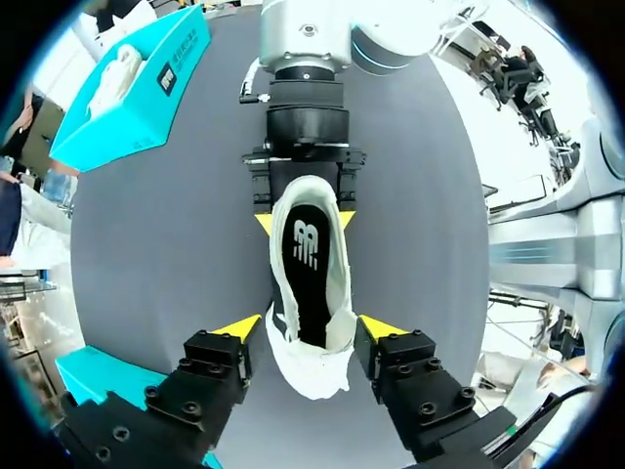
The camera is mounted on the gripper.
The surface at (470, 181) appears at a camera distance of 34 centimetres.
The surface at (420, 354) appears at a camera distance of 7 centimetres.
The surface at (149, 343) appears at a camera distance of 25 centimetres.
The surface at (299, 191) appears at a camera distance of 20 centimetres.
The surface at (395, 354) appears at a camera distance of 7 centimetres.
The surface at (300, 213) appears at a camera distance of 25 centimetres.
